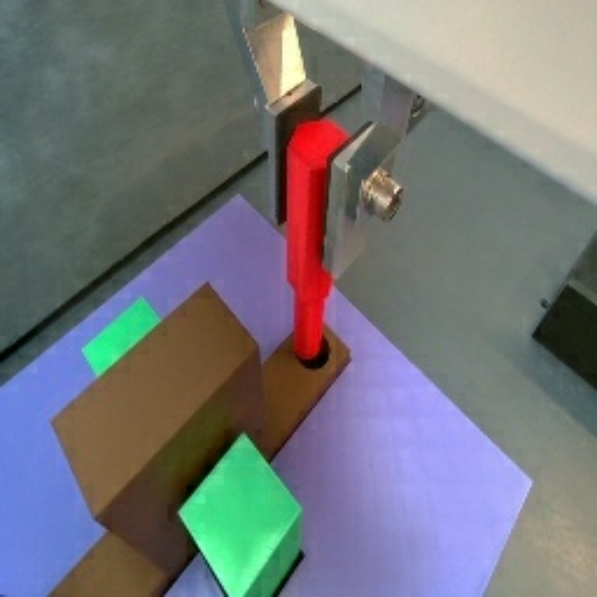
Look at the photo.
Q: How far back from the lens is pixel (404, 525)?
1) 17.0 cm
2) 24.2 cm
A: 1) 17.0 cm
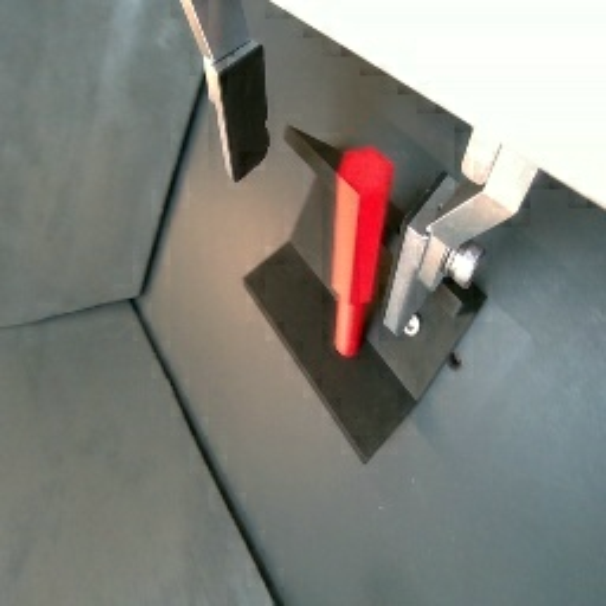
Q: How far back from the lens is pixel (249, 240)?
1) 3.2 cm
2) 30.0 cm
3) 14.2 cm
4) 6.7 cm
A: 2) 30.0 cm
